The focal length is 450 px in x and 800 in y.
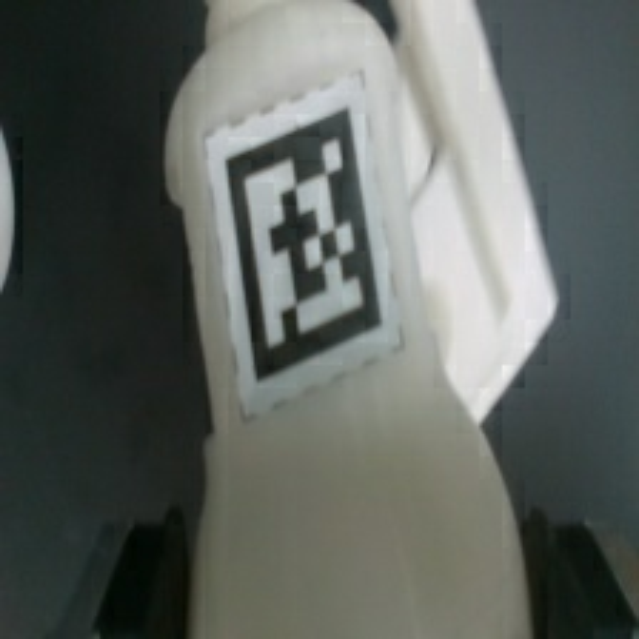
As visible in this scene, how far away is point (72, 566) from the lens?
23.7cm

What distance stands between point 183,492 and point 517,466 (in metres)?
0.199

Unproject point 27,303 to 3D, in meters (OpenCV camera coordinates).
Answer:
(-0.135, -0.003, 0.206)

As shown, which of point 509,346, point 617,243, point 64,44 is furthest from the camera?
point 617,243

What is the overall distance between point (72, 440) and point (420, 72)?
19.5 centimetres

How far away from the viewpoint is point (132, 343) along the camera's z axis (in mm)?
219

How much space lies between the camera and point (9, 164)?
193 millimetres

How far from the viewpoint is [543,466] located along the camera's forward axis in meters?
0.285

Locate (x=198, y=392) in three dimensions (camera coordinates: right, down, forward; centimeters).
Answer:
(-6.4, 2.3, 23.1)

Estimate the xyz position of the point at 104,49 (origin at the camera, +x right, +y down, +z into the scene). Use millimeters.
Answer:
(-93, -63, 192)

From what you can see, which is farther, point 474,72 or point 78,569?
point 78,569

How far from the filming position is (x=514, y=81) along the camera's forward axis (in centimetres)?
23.2

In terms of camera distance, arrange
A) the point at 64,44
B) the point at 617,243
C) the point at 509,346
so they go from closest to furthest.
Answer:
the point at 64,44, the point at 509,346, the point at 617,243

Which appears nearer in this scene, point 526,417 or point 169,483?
point 169,483

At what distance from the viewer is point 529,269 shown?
0.732ft

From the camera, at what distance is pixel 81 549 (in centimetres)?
23.6

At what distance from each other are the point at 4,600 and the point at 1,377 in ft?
0.238

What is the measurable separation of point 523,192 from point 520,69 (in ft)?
0.133

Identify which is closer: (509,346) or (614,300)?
(509,346)

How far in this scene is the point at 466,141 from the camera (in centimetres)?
20.6

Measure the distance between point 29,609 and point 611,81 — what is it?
348 mm

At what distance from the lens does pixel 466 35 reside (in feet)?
0.643

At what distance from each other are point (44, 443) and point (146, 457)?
47mm
